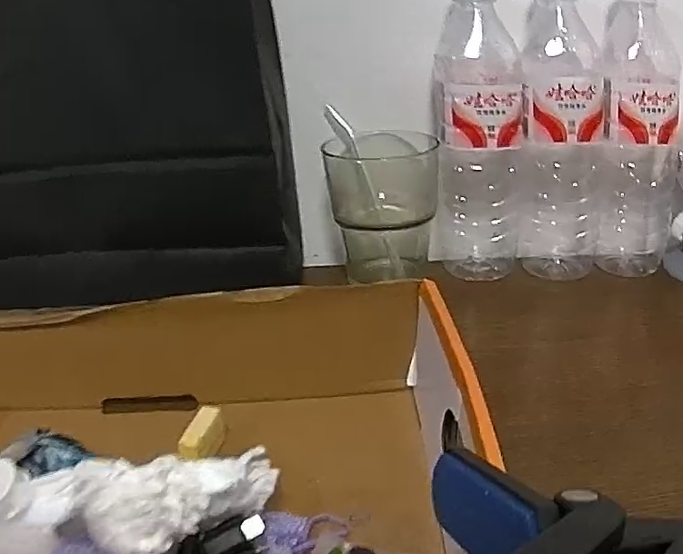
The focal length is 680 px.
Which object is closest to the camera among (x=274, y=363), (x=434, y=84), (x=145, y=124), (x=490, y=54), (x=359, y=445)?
(x=359, y=445)

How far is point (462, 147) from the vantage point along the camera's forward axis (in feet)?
1.543

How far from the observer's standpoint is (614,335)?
434mm

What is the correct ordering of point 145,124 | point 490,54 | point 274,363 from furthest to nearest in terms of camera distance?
1. point 490,54
2. point 145,124
3. point 274,363

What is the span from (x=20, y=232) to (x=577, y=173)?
405mm

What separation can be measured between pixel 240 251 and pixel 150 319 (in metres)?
0.099

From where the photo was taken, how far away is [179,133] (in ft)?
1.350

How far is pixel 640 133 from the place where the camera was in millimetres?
455

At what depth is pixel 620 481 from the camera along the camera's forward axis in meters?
0.309

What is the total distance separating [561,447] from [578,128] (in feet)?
0.761

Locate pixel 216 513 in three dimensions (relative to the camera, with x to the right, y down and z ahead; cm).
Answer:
(-4.3, 8.5, 23.1)

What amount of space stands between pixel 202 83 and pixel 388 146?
0.575 ft

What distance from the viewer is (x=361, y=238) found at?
0.493 metres

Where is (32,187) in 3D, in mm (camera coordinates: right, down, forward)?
(-211, -63, 429)

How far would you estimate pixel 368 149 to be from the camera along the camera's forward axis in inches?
20.48

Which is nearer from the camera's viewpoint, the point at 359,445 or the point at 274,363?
the point at 359,445

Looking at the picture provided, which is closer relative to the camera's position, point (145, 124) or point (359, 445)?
point (359, 445)

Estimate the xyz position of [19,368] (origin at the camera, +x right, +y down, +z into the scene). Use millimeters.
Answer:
(-191, 55, 370)

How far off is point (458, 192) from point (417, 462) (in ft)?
0.735

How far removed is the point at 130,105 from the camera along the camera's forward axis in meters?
0.407

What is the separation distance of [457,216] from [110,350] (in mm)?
268

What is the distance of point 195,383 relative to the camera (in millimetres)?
379

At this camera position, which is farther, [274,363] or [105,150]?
[105,150]
